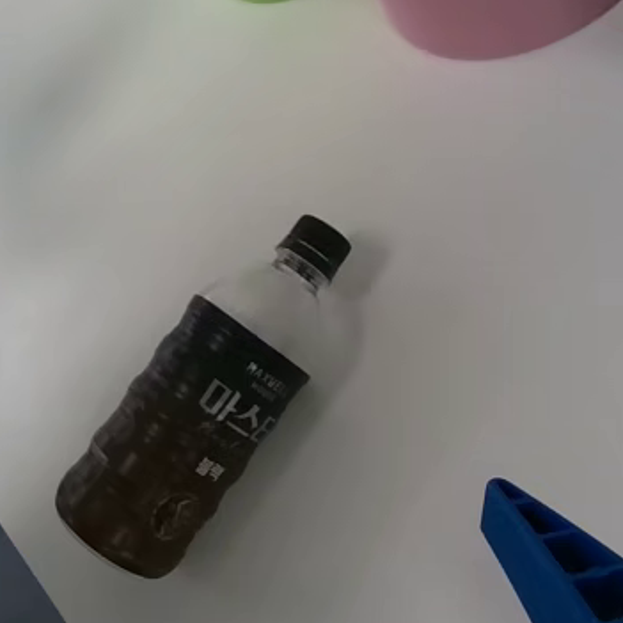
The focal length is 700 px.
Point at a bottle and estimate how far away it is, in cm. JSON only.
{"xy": [233, 362], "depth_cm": 30.7}
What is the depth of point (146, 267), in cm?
44.3
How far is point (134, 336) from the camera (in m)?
0.426
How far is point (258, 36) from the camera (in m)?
0.472
